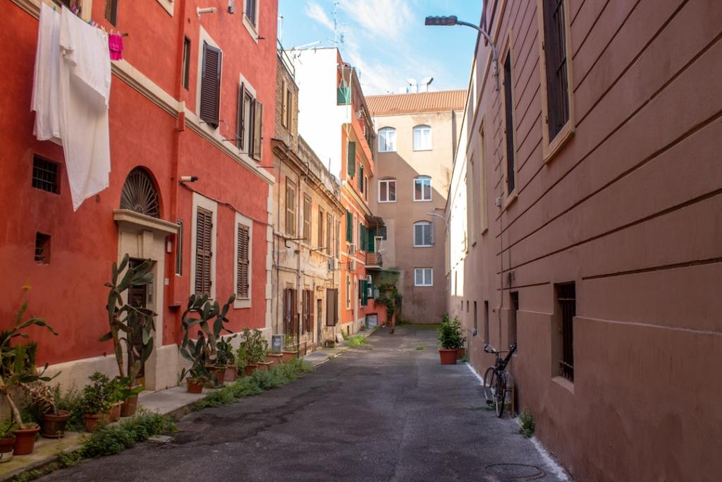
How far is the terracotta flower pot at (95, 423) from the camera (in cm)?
671.9
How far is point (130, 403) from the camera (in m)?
7.51
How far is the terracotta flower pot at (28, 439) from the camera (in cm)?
565.2
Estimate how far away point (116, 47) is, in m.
7.90
